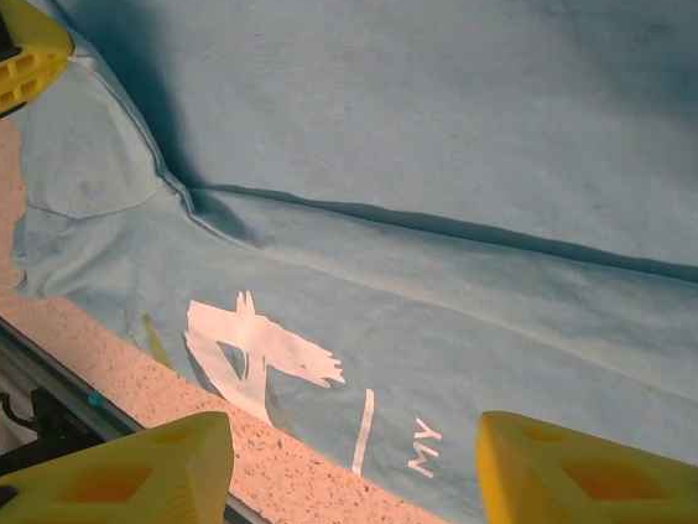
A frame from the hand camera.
Tell me the distance from the viewpoint to the lettering @ column 425, row 455.
(A) 12.2cm
(B) 21.6cm
(C) 6.9cm
Answer:
(B) 21.6cm
Which sits in front relative to the camera, the point at column 500, row 16 or the point at column 404, row 83?
(A) the point at column 404, row 83
(B) the point at column 500, row 16
Answer:
(B) the point at column 500, row 16
Which of the point at column 469, row 398 or the point at column 668, row 316 is the shorter distance from the camera?
(A) the point at column 469, row 398
(B) the point at column 668, row 316
Answer:
(B) the point at column 668, row 316
Range to the point at column 479, row 118?
(A) 8.8cm
(B) 16.9cm
(C) 2.4cm
(D) 4.6cm
Answer:
(B) 16.9cm
depth of the point at column 611, row 289
(A) 29.9cm
(B) 15.4cm
Answer:
(B) 15.4cm
From this vantage point, how far off is the point at column 26, row 100?
(A) 44.5cm
(B) 81.0cm
(C) 24.4cm
(D) 13.4cm
Answer:
(C) 24.4cm
